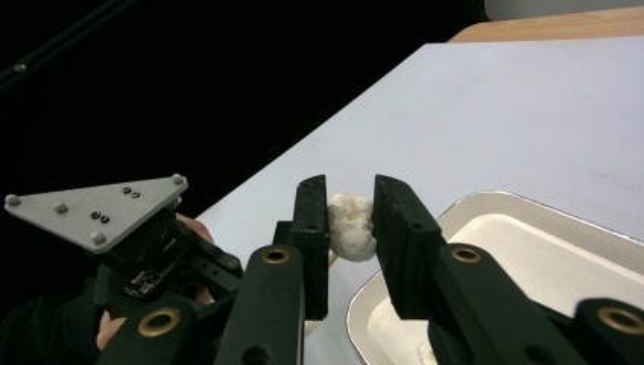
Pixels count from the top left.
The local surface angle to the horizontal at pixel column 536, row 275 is 0°.
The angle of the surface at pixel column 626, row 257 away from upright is 22°.
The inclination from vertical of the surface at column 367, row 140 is 90°.
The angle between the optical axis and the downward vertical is 60°.
